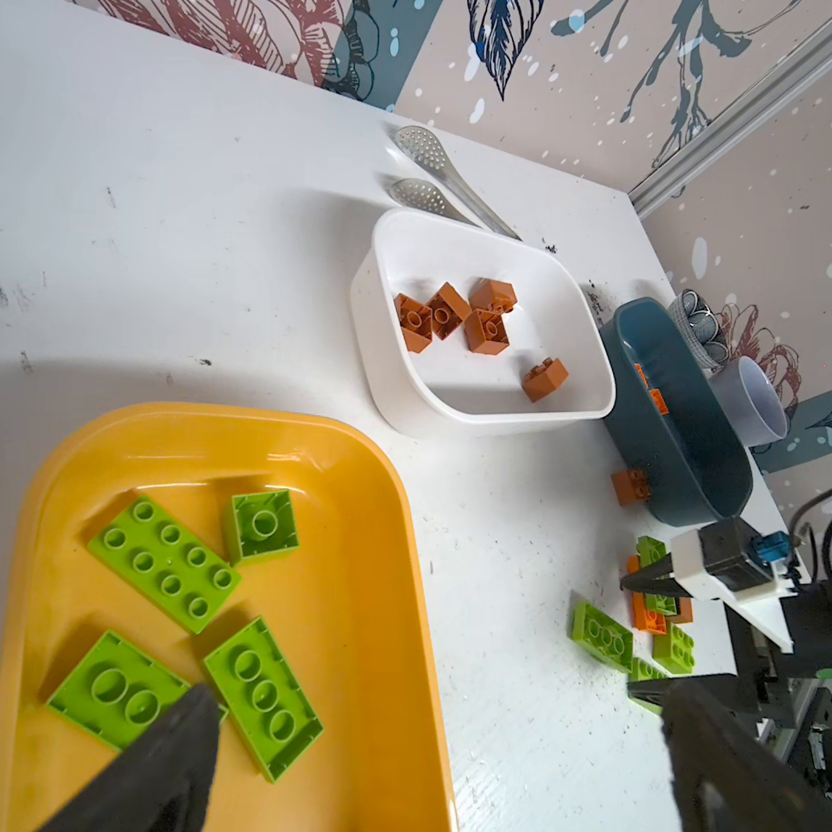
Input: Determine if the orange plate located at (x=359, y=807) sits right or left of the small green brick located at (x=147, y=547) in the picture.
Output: right
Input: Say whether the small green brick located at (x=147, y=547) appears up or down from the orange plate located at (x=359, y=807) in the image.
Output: up
